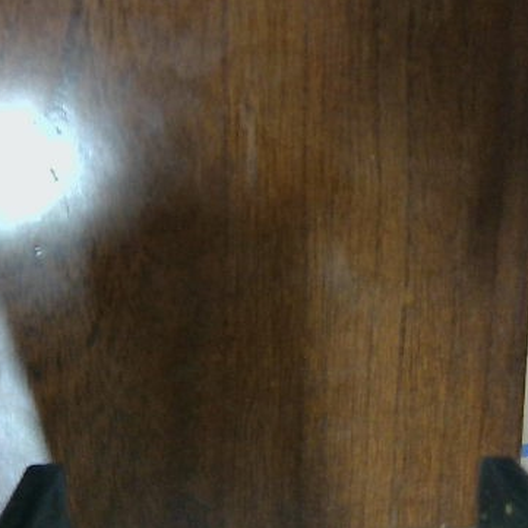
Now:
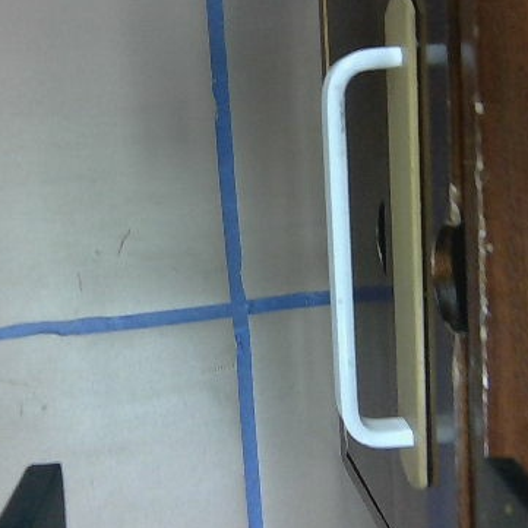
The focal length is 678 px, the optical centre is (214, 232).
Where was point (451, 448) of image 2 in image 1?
out of view
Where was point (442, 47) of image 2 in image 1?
out of view
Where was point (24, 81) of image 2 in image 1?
out of view
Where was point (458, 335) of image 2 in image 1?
out of view
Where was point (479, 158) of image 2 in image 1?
out of view
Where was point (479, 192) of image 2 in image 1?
out of view
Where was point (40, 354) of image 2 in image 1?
out of view
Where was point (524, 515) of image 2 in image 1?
on the gripper
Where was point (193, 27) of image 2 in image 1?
out of view
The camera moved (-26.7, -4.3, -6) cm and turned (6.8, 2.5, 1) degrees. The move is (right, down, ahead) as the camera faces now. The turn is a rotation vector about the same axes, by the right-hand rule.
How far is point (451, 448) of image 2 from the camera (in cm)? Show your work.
In image 1: out of view, so can't triangulate
Estimated depth ~ 25.5 cm
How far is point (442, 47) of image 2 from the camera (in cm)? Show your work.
In image 1: out of view, so can't triangulate
Estimated depth ~ 23.6 cm
